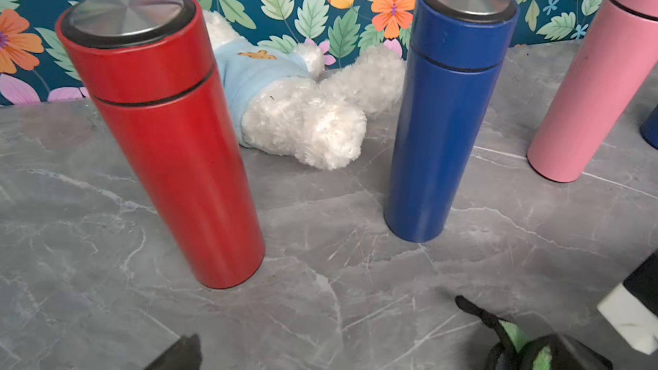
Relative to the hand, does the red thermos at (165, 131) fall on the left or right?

left

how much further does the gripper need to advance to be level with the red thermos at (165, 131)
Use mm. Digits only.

117

